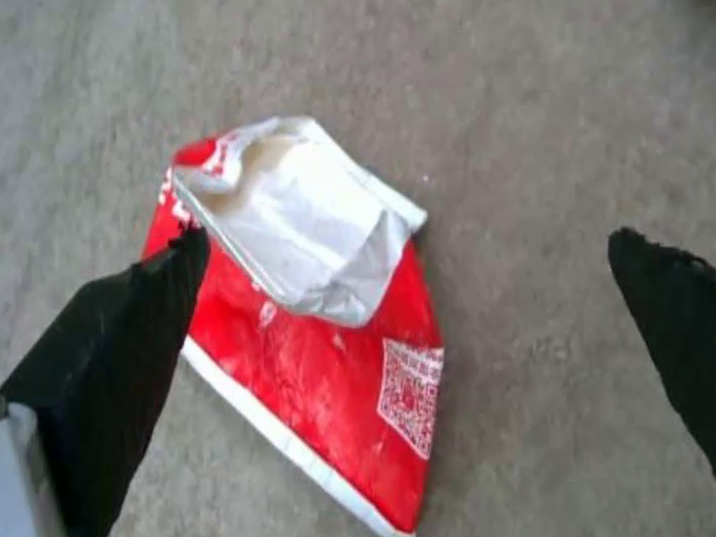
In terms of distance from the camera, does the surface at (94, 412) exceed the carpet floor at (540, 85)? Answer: No.
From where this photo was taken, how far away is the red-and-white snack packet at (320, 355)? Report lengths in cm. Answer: About 20.9cm.
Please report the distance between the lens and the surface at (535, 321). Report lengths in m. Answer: About 0.193m.
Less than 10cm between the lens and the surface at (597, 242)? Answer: No.
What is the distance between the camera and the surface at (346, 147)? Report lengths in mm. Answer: About 229mm.
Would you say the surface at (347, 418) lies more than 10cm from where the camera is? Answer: Yes.
